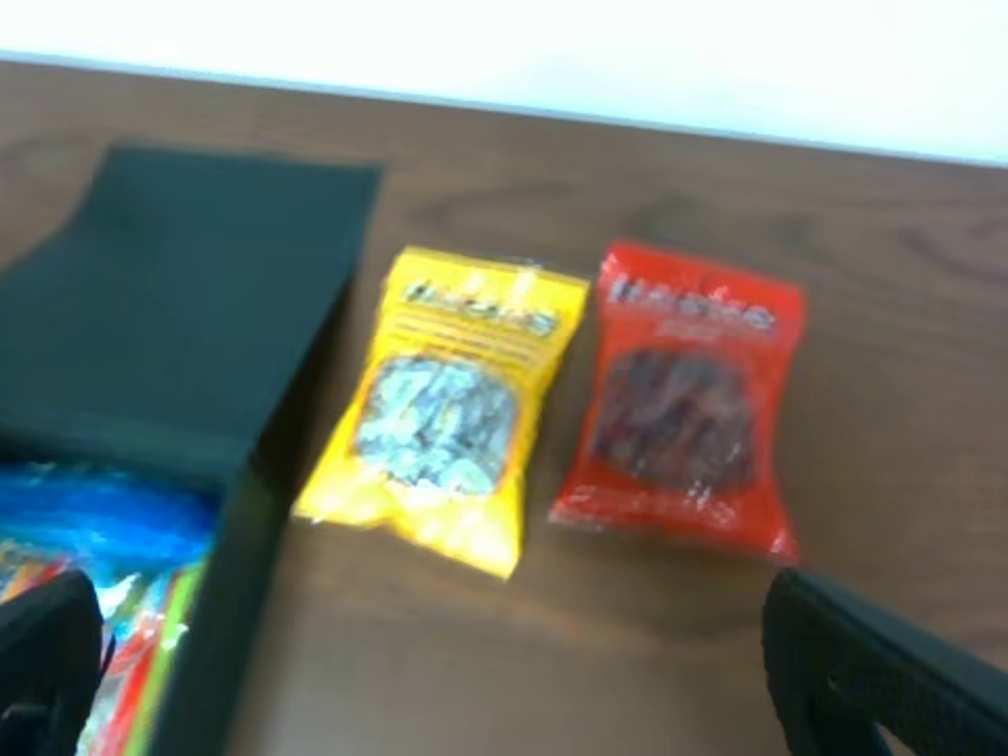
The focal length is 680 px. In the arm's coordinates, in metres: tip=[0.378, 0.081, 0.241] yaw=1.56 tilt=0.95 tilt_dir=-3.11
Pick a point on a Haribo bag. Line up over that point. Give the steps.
Haribo bag: at (702, 322)
Going straight down, the gripper lands at: (452, 719)
Gap right in the picture ≈ 0.143 m
Gap up in the picture ≈ 0.200 m
Picture right, in the arm's axes = (cos(yaw), sin(yaw)) = (cos(1.56), sin(1.56)) = (0.011, 1.000)
Picture up, in the arm's axes = (-sin(yaw), cos(yaw)) = (-1.000, 0.011)
Move = gap right * picture right + gap up * picture up = 0.143 * (0.011, 1.000) + 0.200 * (-1.000, 0.011) = (-0.198, 0.145) m
Target = tip + move = (0.378, 0.081) + (-0.198, 0.145) = (0.180, 0.226) m
Length of the move = sqrt((-0.198)^2 + 0.145^2) = 0.245 m
Already lined up (within 0.02 m)? 0.245 >= 0.02, so no
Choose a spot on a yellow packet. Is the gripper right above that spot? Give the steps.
Yellow packet: at (421, 465)
Going straight down, the gripper lands at: (452, 719)
Gap right in the picture ≈ -0.013 m
Gap up in the picture ≈ 0.113 m
Picture right, in the arm's axes = (cos(yaw), sin(yaw)) = (cos(1.56), sin(1.56)) = (0.011, 1.000)
Picture up, in the arm's axes = (-sin(yaw), cos(yaw)) = (-1.000, 0.011)
Move = gap right * picture right + gap up * picture up = -0.013 * (0.011, 1.000) + 0.113 * (-1.000, 0.011) = (-0.113, -0.012) m
Target = tip + move = (0.378, 0.081) + (-0.113, -0.012) = (0.265, 0.069) m
Length of the move = sqrt((-0.113)^2 + (-0.012)^2) = 0.114 m
Lined up (within 0.02 m)? 0.114 >= 0.02, so no
